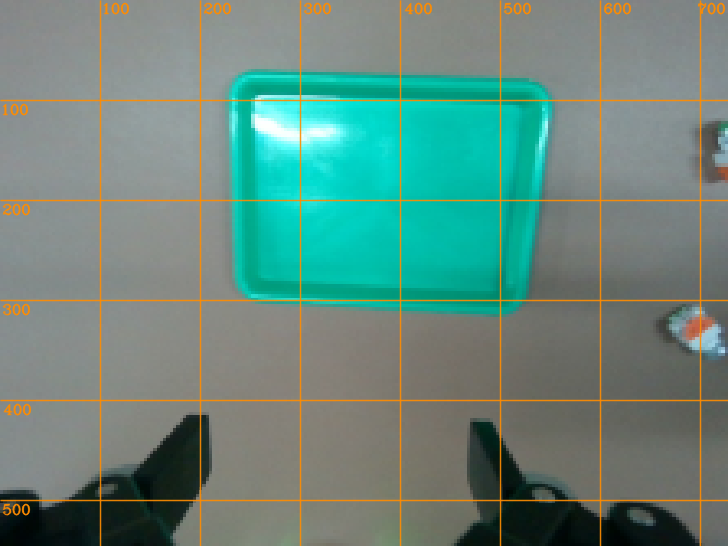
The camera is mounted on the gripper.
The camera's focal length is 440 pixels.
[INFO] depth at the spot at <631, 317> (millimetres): 534
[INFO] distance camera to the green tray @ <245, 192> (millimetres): 500
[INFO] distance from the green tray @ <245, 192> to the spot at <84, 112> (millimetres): 203
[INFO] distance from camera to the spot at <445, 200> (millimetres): 504
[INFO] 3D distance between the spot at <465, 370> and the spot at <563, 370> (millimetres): 124
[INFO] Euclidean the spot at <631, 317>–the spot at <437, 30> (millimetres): 403
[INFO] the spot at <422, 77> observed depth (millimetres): 448
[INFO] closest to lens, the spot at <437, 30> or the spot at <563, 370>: spot at <437, 30>
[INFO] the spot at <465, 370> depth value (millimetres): 562
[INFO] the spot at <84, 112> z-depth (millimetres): 495
